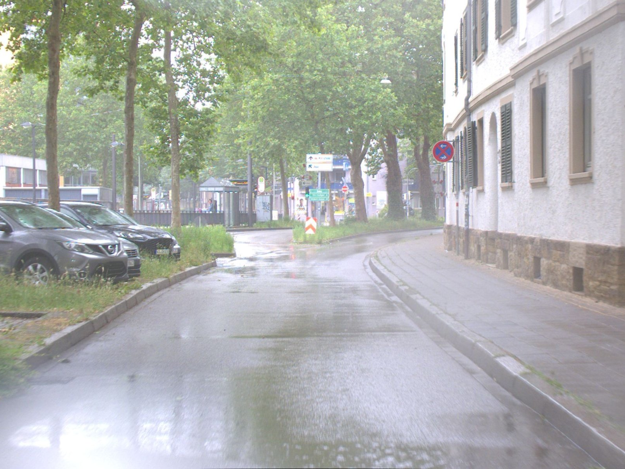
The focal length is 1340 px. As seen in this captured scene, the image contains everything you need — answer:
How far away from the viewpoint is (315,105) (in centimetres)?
7264

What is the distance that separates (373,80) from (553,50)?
5527 centimetres

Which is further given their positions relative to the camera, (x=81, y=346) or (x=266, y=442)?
(x=81, y=346)

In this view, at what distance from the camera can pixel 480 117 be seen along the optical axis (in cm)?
3227

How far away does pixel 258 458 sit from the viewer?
8.73m

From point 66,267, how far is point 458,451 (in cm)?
1342

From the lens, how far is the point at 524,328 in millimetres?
15175

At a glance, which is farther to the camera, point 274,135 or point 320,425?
point 274,135

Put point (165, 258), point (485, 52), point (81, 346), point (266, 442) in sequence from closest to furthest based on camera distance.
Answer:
point (266, 442)
point (81, 346)
point (165, 258)
point (485, 52)

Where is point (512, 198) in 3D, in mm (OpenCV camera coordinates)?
(4088, -725, 27319)

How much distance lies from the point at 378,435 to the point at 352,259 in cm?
5928

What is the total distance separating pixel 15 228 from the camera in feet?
71.7

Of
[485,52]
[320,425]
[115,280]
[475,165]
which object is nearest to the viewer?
[320,425]

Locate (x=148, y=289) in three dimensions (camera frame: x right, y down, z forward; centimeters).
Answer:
(-271, 91, 2212)

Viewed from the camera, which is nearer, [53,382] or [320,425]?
[320,425]

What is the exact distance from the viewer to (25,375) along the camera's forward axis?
11424 millimetres

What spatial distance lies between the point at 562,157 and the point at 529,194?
4223 millimetres

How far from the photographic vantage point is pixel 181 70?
154 ft

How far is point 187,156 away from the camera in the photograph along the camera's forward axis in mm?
46909

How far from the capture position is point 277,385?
1196cm

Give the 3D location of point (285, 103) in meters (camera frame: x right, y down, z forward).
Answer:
(-1.43, -6.93, 71.33)

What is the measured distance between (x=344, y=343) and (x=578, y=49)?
49.7 metres

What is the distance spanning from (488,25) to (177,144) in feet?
62.2
